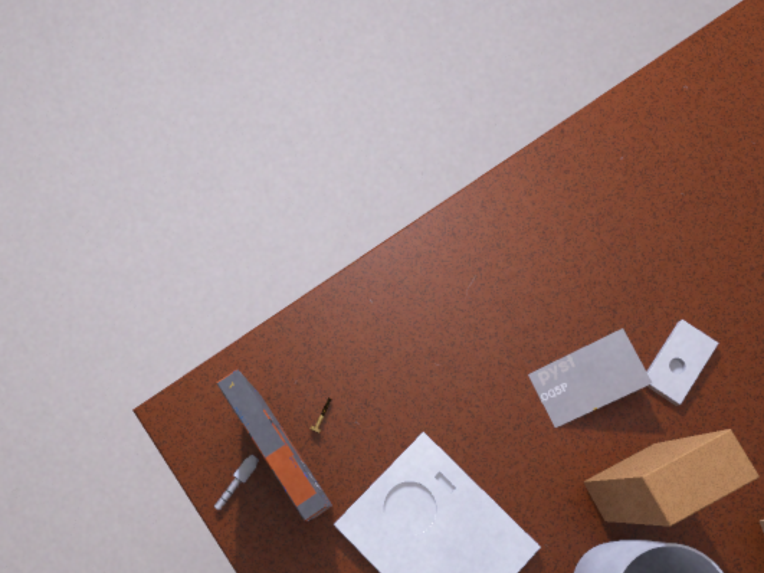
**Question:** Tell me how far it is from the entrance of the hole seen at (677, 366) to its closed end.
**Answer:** 0.8 cm

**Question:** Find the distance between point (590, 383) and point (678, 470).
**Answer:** 15.0 cm

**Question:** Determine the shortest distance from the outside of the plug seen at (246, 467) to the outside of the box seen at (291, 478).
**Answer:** 1.3 cm

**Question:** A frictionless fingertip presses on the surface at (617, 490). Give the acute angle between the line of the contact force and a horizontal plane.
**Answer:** 0°

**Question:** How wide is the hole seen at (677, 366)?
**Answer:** 1.4 cm

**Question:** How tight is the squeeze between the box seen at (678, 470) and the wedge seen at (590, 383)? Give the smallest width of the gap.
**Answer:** 4.7 cm

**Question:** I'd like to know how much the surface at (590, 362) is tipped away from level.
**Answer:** 24°

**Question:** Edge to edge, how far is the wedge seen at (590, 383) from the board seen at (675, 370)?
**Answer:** 0.5 cm

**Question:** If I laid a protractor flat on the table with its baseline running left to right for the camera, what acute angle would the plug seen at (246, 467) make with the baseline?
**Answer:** 54°

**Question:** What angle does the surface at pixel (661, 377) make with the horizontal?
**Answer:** 0°

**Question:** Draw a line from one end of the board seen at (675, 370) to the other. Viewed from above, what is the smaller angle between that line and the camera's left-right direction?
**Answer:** 55°

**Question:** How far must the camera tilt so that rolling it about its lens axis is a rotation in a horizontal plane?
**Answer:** 15°

